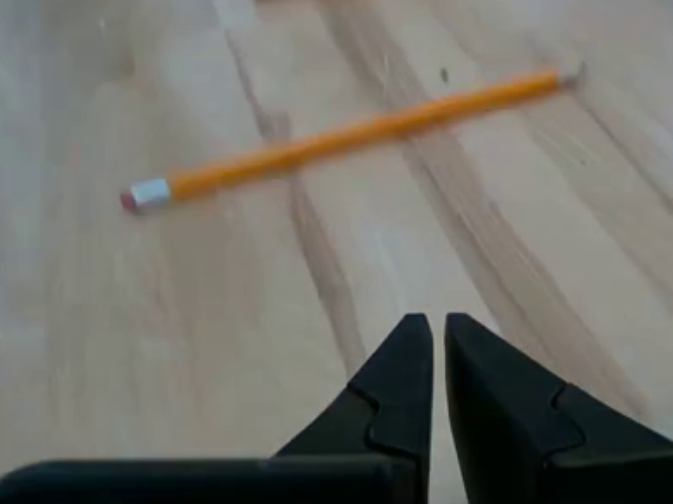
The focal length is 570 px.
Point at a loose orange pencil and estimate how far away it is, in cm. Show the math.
Position in the image: (359, 134)
Opposite edges: (123, 202), (576, 74)
Apparent size = sqrt((576 - 123)**2 + (202 - 74)**2) = 471 px
Actual size ~ 18.6 cm
Depth = focal length * actual size / apparent size = 570 * 18.6 / 471 = 22.5 cm
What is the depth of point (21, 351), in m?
0.19
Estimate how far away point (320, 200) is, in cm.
20.7
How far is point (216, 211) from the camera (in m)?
0.21
